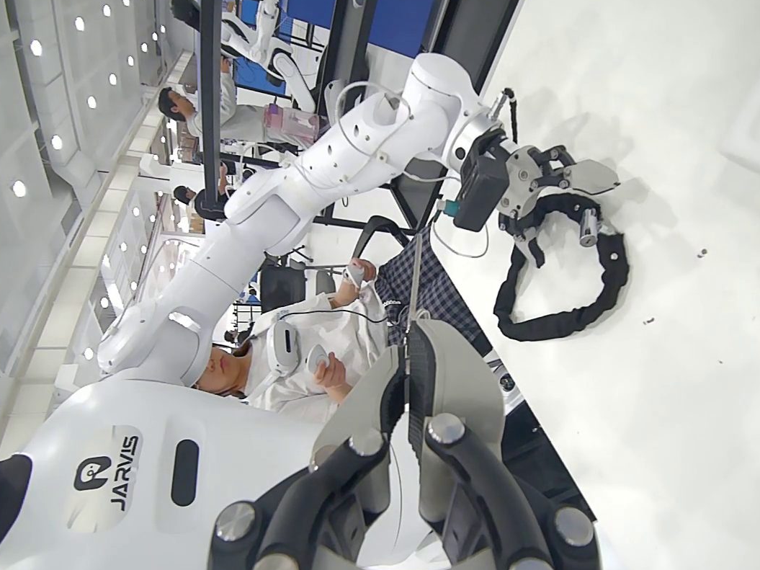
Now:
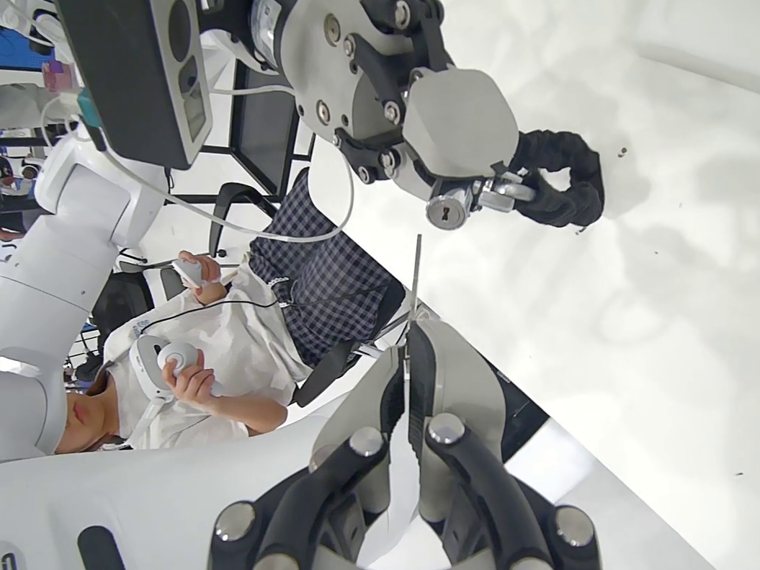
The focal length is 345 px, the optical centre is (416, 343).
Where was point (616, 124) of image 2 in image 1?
[700, 223]
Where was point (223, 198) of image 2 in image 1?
[370, 226]
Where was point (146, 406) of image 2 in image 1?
[267, 375]
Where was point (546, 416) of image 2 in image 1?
hidden
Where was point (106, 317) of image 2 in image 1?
[272, 298]
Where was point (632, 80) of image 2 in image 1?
[721, 184]
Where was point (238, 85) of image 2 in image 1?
hidden
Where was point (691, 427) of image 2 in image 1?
[724, 560]
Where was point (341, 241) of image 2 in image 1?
[448, 281]
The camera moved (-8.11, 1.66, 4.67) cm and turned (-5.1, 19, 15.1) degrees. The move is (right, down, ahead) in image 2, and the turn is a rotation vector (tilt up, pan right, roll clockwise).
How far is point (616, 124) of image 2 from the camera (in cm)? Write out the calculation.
In image 1: (700, 223)
Lens distortion: too large to triangulate
Estimated depth ~ 32.9 cm
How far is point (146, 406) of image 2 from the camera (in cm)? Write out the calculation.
In image 1: (267, 375)
Lens distortion: too large to triangulate
Estimated depth ~ 67.0 cm
